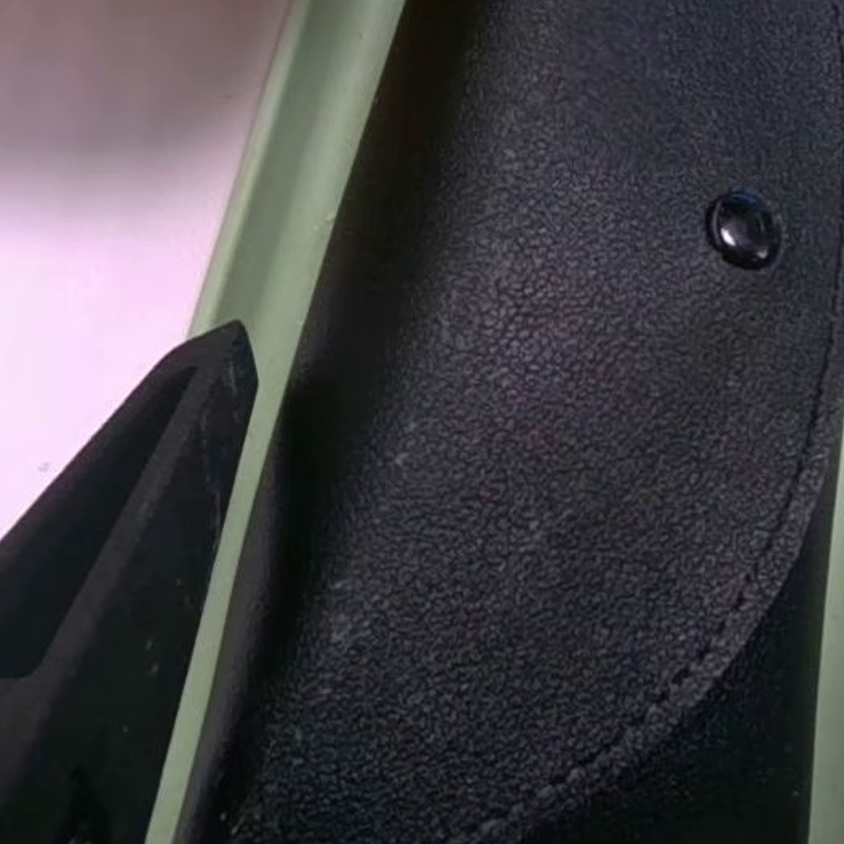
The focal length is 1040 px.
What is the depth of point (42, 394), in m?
0.159
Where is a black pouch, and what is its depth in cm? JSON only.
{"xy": [510, 736], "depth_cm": 10.5}
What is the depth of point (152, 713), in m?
0.089
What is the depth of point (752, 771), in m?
0.115
